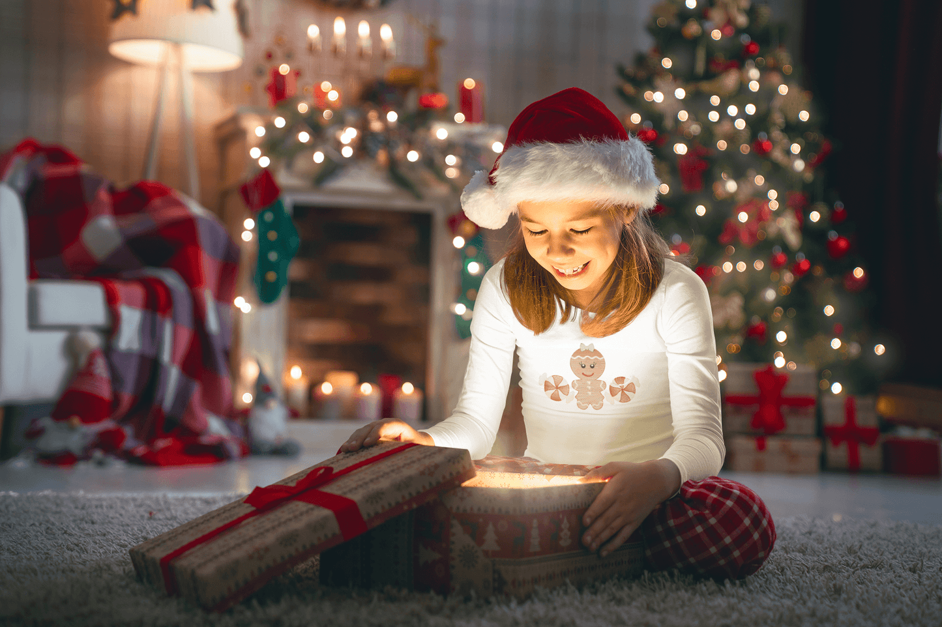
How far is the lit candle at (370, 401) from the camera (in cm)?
272.9
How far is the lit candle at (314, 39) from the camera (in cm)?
295.5
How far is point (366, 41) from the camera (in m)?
3.006
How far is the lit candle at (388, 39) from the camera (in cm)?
305.9
